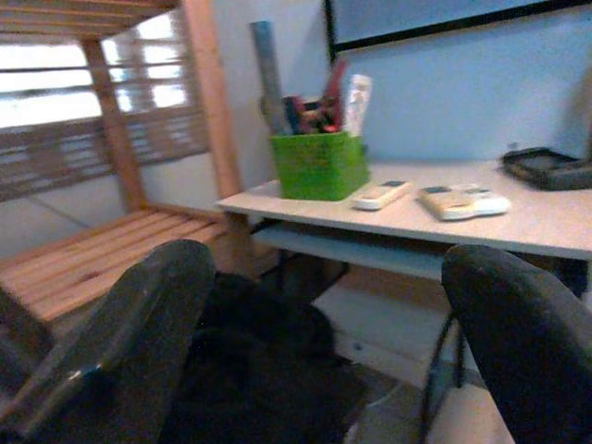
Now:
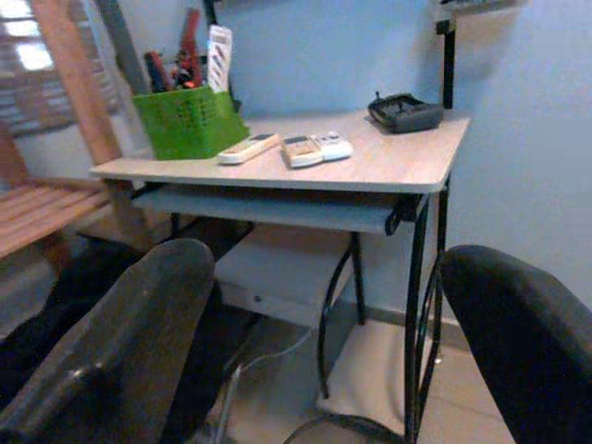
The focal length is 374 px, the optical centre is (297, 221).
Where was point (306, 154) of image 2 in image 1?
[459, 208]
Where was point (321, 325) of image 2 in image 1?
[426, 385]
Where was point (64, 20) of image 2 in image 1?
[215, 67]
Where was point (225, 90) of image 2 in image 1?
[359, 134]
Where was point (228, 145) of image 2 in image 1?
[354, 189]
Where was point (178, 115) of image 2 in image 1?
[315, 157]
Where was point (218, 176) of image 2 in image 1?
[356, 221]
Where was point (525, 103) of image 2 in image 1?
out of view
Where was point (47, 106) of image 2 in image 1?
[169, 139]
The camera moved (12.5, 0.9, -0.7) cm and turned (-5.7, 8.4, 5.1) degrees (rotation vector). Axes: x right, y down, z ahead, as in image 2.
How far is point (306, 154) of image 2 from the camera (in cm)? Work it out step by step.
Same point in image 1: (459, 208)
Lens distortion: small
Without the rotation = (459, 208) rotated by (5.7, -8.4, -5.1) degrees = (395, 161)
Disparity in x = 395 − 306 = 89 px
Pixels from centre = 395 − 297 = 98 px
Depth = (focal length × move right − pixels from centre × move ahead) / disparity = (374 × 12.5 − 98 × (-0.7)) / 89 = (4675 − (-68.6)) / 89 = 4743.6 / 89 = 53.3 cm
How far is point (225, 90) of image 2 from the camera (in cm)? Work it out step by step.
Same point in image 1: (359, 134)
Lens distortion: small
Without the rotation = (359, 134) rotated by (5.7, -8.4, -5.1) degrees = (295, 92)
Disparity in x = 295 − 225 = 70 px
Pixels from centre = 295 − 297 = -2 px
Depth = (focal length × move right − pixels from centre × move ahead) / disparity = (374 × 12.5 − (-2) × (-0.7)) / 70 = (4675 − 1.4) / 70 = 4673.6 / 70 = 66.8 cm
